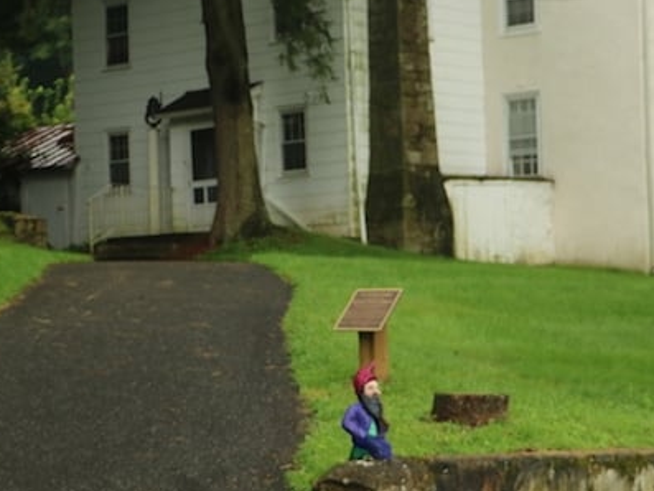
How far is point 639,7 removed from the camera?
26.9m

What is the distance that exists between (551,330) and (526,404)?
5.12 metres

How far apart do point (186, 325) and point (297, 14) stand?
1217cm

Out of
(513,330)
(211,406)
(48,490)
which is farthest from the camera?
(513,330)

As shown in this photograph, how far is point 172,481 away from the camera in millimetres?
9464

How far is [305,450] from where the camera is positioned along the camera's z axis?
10037mm

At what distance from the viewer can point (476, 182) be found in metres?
27.3

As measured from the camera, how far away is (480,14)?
94.6 ft

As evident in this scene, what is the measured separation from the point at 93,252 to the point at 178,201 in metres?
2.09

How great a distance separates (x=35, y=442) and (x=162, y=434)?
3.04 ft

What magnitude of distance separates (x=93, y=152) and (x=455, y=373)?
19.8 m

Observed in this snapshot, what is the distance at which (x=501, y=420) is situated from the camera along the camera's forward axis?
1058 cm

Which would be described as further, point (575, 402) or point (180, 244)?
point (180, 244)

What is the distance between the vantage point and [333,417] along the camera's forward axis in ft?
36.3

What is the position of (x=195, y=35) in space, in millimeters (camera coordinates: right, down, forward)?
(-2728, -4347, 29803)

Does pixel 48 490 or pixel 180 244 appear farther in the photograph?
pixel 180 244

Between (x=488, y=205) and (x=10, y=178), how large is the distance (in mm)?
12687

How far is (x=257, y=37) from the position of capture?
28.7 metres

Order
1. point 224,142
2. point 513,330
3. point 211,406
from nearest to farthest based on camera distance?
point 211,406, point 513,330, point 224,142

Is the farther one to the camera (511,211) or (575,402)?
(511,211)

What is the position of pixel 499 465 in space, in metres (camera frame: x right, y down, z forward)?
(1.08, 1.37, 9.05)

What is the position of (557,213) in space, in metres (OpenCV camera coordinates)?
(4.47, -0.62, 27.98)

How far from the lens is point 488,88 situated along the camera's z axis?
28.8 metres
